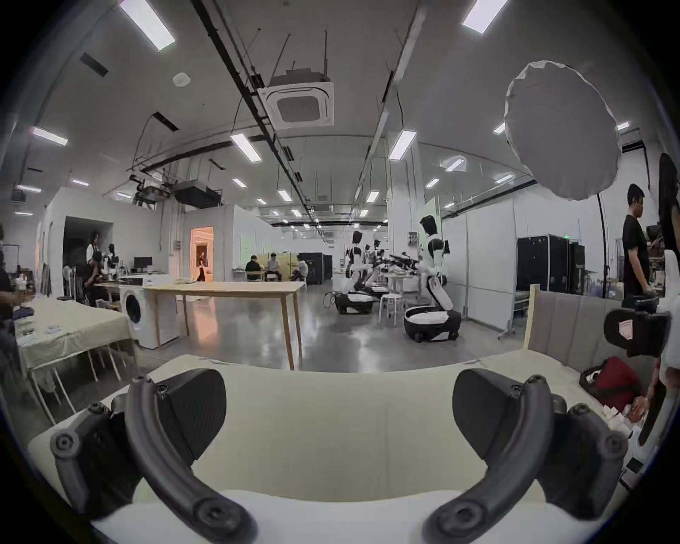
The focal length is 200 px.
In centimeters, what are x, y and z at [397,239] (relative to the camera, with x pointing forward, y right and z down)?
(569.0, 168.0, -98.4)

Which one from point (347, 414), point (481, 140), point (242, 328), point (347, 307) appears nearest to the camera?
point (347, 414)

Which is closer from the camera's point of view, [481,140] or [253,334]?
[253,334]

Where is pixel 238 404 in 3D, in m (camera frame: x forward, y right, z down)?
(0.558, -0.362, 0.470)

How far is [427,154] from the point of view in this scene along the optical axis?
6.126 m

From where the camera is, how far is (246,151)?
3.513 m

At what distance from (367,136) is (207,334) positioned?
674.0 cm

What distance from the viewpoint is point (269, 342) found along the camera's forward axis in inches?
94.11

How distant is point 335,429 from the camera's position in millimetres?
484

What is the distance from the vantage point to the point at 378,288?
15.209 feet

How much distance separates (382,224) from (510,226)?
21.789ft

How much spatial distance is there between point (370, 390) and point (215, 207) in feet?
25.218

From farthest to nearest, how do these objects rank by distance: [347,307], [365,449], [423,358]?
[347,307]
[423,358]
[365,449]

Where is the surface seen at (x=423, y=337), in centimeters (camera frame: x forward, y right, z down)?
(222.4, 100.2, 78.6)

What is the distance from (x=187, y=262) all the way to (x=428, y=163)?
9905mm

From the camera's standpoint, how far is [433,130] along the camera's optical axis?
15.736 ft

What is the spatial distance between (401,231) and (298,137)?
4529 millimetres

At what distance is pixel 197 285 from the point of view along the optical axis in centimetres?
178.3

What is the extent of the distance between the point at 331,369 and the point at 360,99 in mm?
5693

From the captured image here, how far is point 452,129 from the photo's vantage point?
4507mm

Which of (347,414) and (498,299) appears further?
(498,299)

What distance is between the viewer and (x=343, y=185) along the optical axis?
29.164 ft

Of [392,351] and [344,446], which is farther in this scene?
[392,351]
